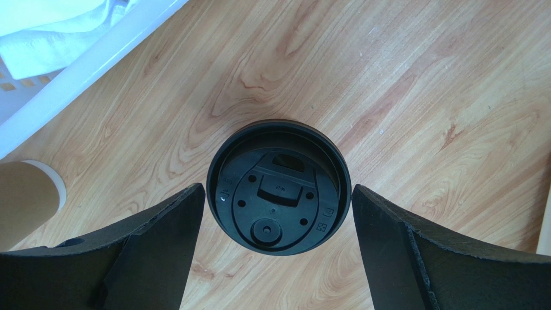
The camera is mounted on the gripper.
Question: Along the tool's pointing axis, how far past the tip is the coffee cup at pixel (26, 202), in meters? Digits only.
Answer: 0.041

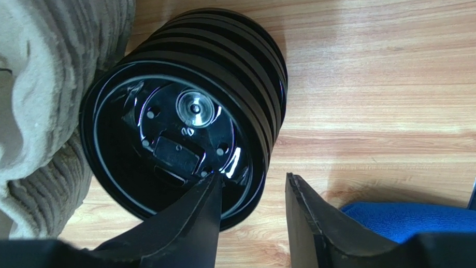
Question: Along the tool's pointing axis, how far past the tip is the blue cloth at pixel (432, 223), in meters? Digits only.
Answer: 0.030

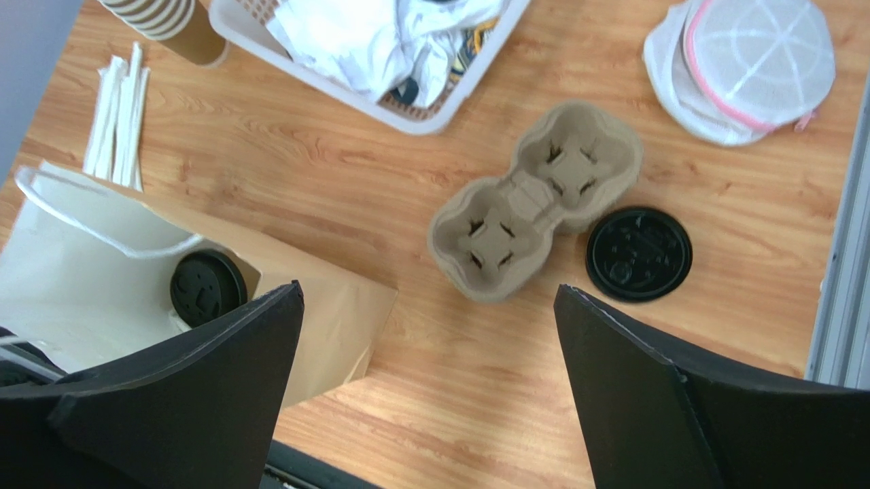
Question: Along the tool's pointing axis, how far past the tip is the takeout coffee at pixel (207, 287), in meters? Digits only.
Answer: 0.159

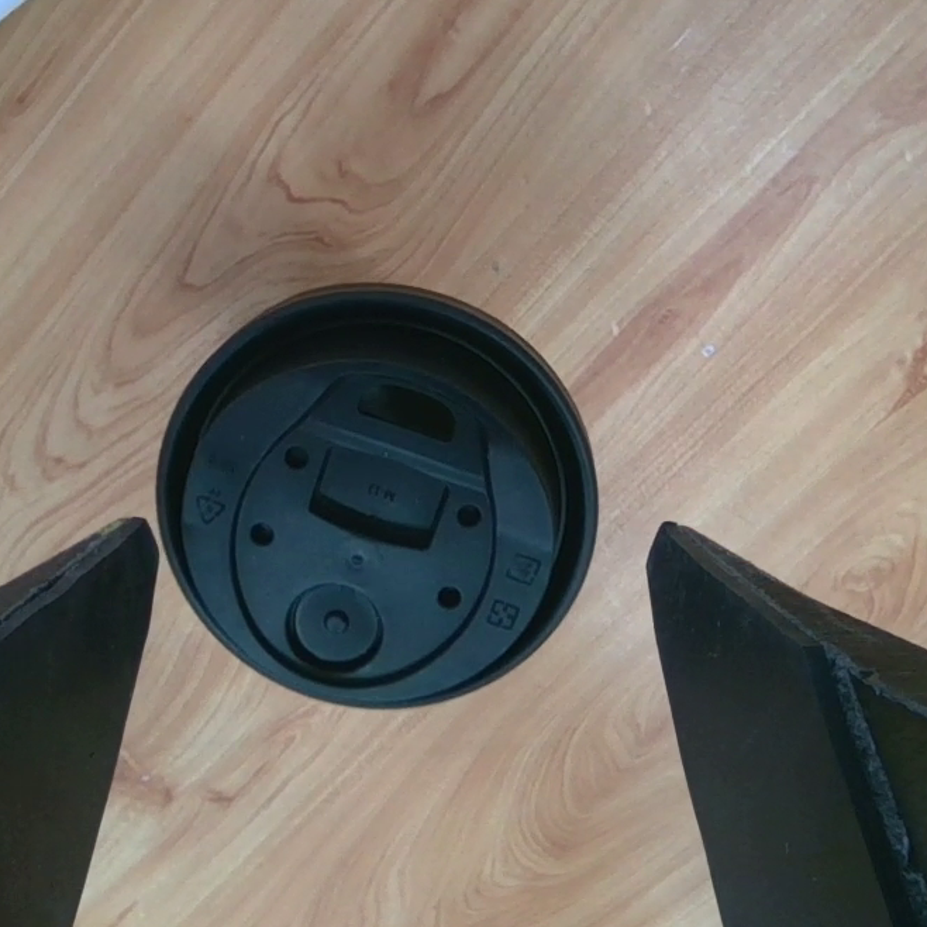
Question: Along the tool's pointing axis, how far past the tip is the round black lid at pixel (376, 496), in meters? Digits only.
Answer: 0.020

